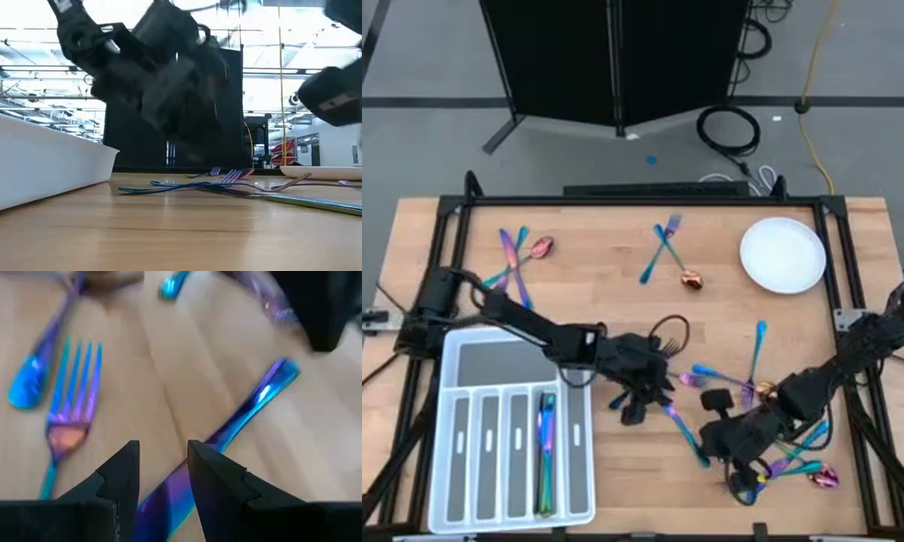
<question>Say whether the arm needs to shift left or right to align with the blue-purple handle located at column 257, row 394.</question>
<answer>I'd say right.</answer>
<question>how far do the fingers have to go forward to get to the fork located at column 72, row 384
(in cm)</question>
<answer>Roughly 4.9 cm.</answer>
<question>With depth held fixed, what translation aligns the gripper with the fork located at column 72, row 384 (cm)?</question>
<answer>That's 5.5 cm to the left and 1.8 cm up.</answer>
<question>From the tips of the fingers, how far forward along the approach axis is the blue-purple handle located at column 257, row 394 (cm)?</question>
<answer>6.8 cm ahead.</answer>
<question>How much up-down offset separates the blue-purple handle located at column 257, row 394 from the TCP's approach line in the tool frame (cm)?</question>
<answer>Shift 0.6 cm up to line up.</answer>
